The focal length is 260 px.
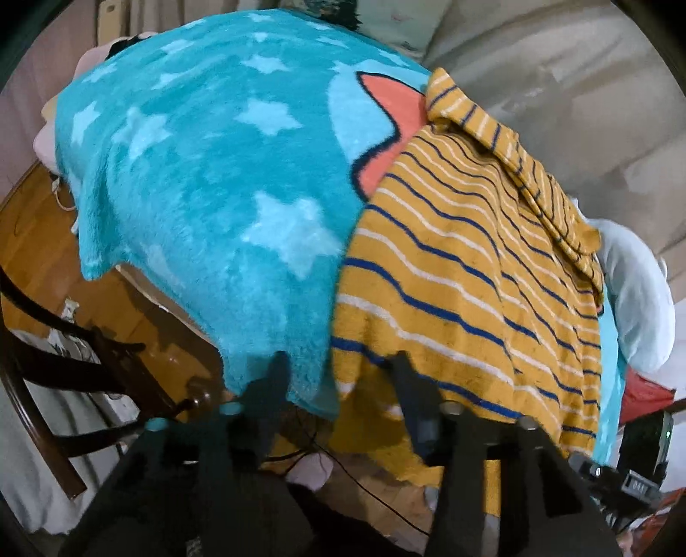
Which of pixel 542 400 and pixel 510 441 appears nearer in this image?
pixel 510 441

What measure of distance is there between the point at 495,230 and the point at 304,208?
15.5 centimetres

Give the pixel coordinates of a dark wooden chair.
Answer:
(64, 377)

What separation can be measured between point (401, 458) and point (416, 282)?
10.5cm

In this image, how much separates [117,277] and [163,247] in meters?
0.900

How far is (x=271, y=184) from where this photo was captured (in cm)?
15.2

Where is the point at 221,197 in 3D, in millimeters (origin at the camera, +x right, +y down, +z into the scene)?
(-71, -53, 138)

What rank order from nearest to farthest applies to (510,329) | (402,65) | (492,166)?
1. (510,329)
2. (492,166)
3. (402,65)

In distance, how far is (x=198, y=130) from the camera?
147mm

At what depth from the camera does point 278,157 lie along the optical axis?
0.162 m

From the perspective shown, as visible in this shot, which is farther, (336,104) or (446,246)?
(336,104)

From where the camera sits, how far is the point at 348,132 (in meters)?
0.195

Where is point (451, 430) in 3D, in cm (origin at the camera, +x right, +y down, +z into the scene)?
(3.5, 4.6, 7.0)

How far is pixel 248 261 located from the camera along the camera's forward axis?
133mm

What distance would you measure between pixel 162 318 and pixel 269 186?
82.3 centimetres

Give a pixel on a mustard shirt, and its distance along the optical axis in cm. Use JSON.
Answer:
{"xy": [463, 274], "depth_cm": 15.6}

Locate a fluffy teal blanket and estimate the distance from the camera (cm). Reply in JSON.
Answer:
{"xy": [206, 180], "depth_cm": 13.8}

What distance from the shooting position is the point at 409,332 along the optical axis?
141 millimetres

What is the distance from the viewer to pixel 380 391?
12.5cm

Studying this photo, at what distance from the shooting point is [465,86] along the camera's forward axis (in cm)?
36.9
